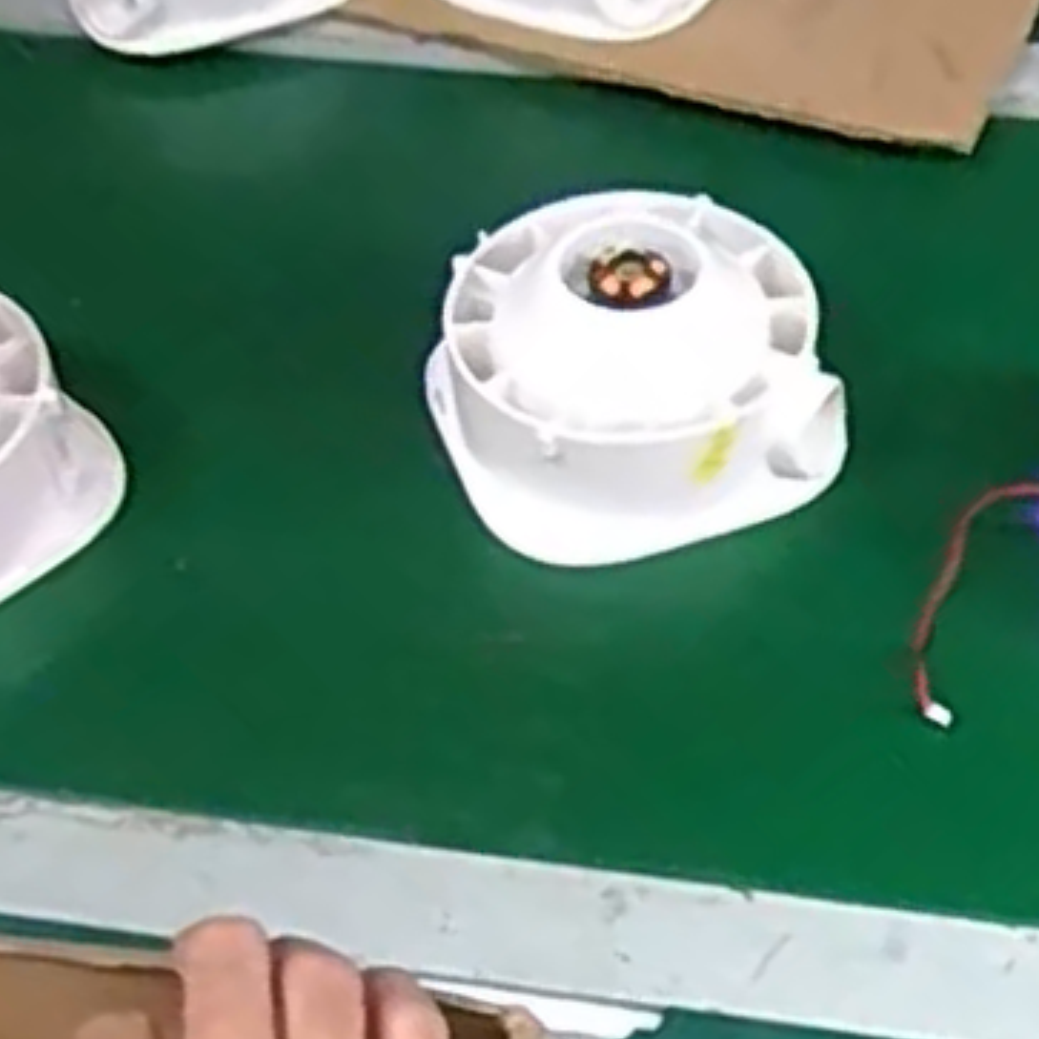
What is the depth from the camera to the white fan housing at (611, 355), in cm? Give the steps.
Edge pixels: (424, 394), (846, 394)
Actual size across the view ≈ 14.5 cm
Size in pixels = 846 - 424 = 422 px
Focal length ≈ 1760 px
Distance = focal length * actual size / size in pixels = 1760 * 14.5 / 422 = 60.5 cm
